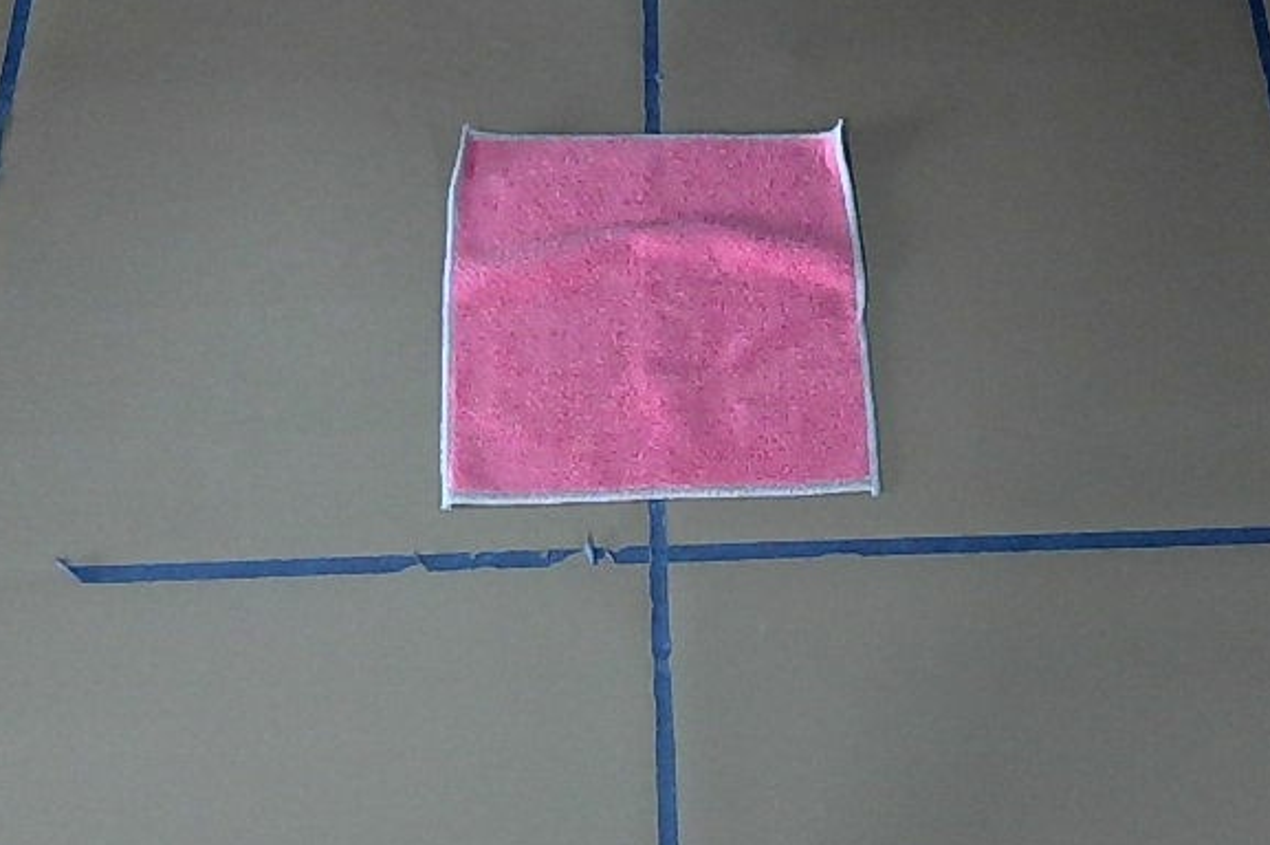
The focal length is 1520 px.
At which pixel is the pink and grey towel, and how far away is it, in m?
(628, 315), 0.888 m
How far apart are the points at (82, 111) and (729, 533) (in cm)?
47.8
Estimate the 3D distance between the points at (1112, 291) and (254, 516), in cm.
51.4
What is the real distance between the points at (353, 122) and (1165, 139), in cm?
50.8
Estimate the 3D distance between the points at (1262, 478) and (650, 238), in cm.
38.1
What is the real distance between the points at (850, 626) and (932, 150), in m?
0.311
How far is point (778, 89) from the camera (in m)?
0.964
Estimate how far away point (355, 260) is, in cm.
90.1
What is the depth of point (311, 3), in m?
0.973
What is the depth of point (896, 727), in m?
0.800
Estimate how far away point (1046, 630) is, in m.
0.822
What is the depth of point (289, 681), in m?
0.801
